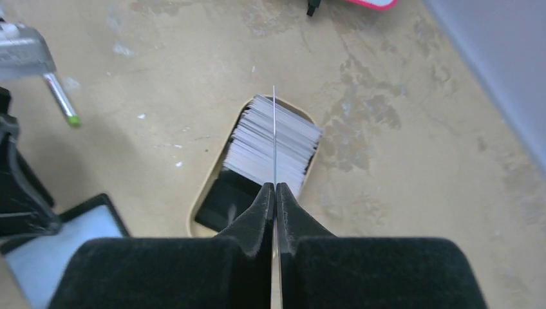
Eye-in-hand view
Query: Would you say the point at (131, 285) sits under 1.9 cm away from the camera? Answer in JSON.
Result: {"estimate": false}
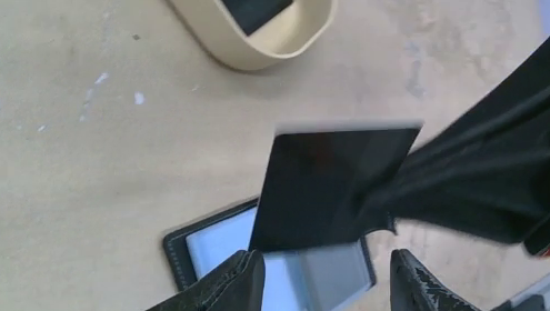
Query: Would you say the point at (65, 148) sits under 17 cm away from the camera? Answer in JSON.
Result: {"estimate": false}
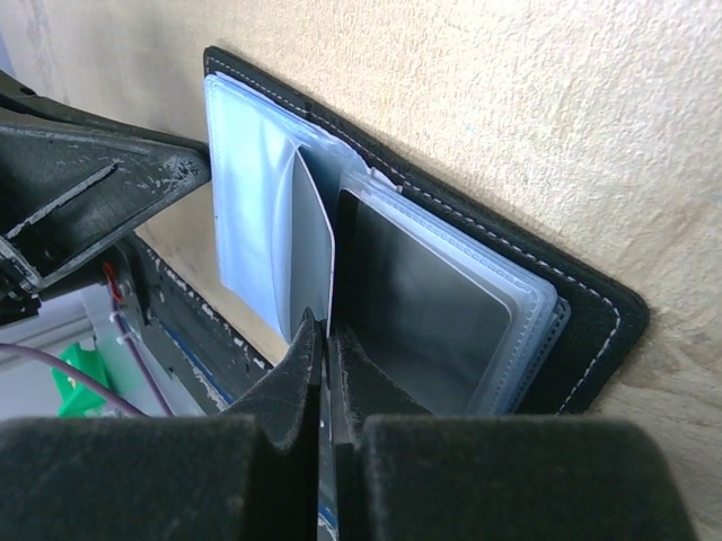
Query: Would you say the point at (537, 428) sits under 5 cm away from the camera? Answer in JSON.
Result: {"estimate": true}
